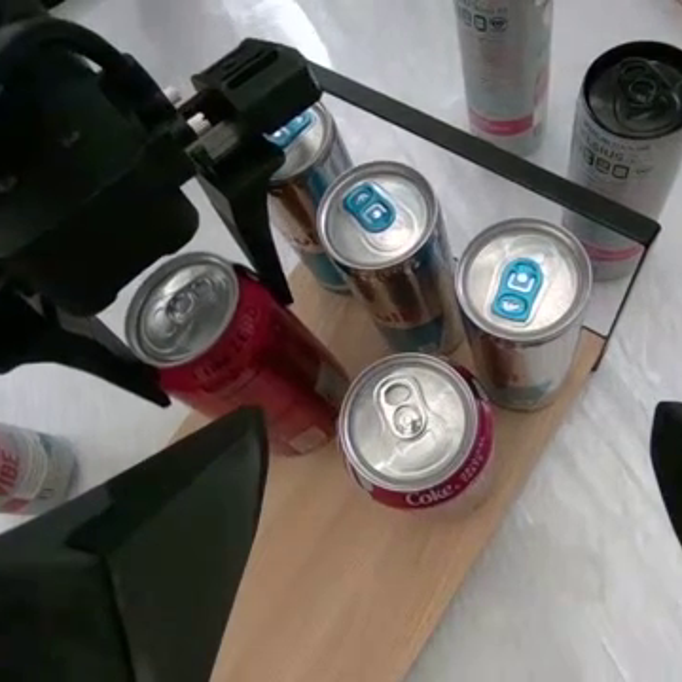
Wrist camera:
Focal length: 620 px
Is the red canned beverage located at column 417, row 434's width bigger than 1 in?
yep

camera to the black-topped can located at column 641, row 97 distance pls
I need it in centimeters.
about 28.3 cm

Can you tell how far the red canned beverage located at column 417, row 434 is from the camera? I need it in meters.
about 0.237 m

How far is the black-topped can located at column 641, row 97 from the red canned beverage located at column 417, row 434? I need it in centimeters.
about 18.7 cm

